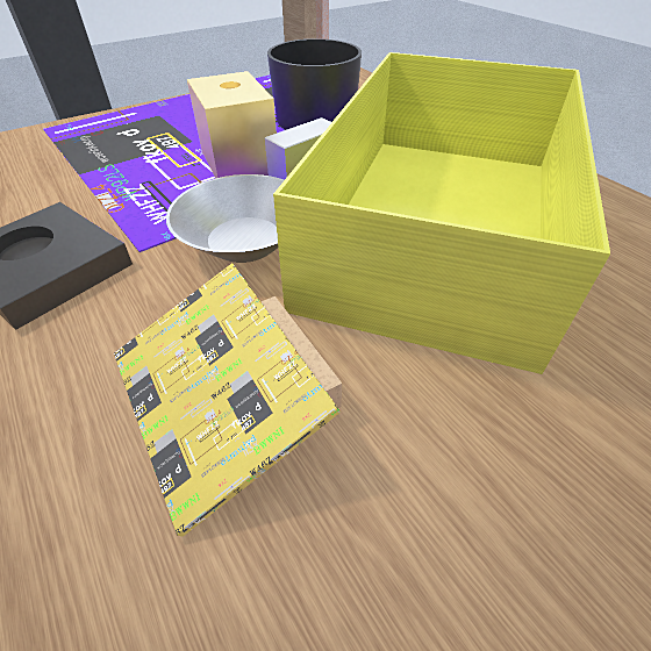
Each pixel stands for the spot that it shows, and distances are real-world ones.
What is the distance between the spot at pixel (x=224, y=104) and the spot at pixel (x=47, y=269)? 0.207 metres.
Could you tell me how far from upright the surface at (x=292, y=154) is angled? 0°.
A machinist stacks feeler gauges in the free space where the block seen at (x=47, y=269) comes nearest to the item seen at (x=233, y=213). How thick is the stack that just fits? 0.038 metres.
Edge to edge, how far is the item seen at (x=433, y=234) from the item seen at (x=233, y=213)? 0.007 metres.
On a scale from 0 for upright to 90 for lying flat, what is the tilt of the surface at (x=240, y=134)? 0°.
